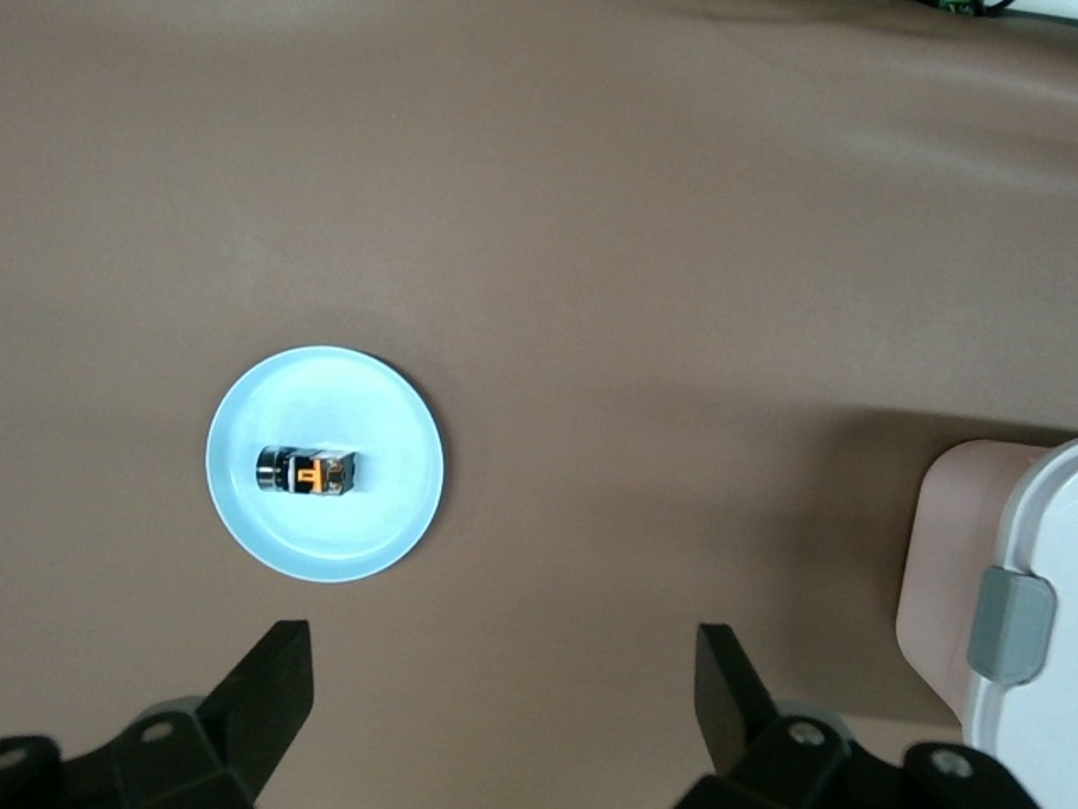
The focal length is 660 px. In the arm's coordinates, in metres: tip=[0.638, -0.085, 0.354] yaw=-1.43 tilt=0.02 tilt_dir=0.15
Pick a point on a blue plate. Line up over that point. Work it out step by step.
Blue plate: at (320, 396)
Spot straight below the gripper: (532, 458)
Error right in the picture ≈ -0.163 m
Error up in the picture ≈ 0.051 m
Picture right, in the arm's axes = (cos(yaw), sin(yaw)) = (cos(-1.43), sin(-1.43)) = (0.140, -0.990)
Picture up, in the arm's axes = (-sin(yaw), cos(yaw)) = (0.990, 0.140)
Move = error right * picture right + error up * picture up = -0.163 * (0.140, -0.990) + 0.051 * (0.990, 0.140) = (0.028, 0.169) m
New position = tip + move = (0.638, -0.085) + (0.028, 0.169) = (0.666, 0.084) m
Distance to move = sqrt(0.028^2 + 0.169^2) = 0.171 m
Lined up before moving (within 0.02 m)? 0.171 >= 0.02, so no
